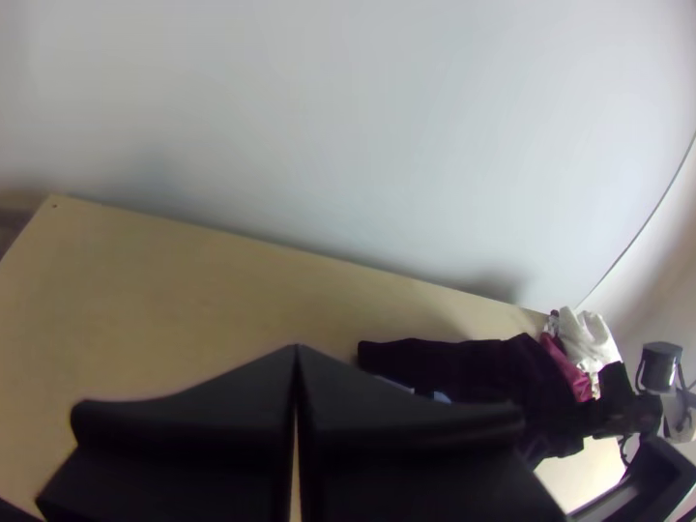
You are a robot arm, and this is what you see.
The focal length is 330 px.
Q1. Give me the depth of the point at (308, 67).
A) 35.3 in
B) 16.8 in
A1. B

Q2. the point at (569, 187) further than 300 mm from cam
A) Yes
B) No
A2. A

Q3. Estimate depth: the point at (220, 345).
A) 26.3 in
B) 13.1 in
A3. B

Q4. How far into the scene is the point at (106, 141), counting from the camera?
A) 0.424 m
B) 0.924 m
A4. A

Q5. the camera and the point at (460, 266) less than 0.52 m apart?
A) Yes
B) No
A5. B

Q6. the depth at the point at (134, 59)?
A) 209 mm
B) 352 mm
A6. B

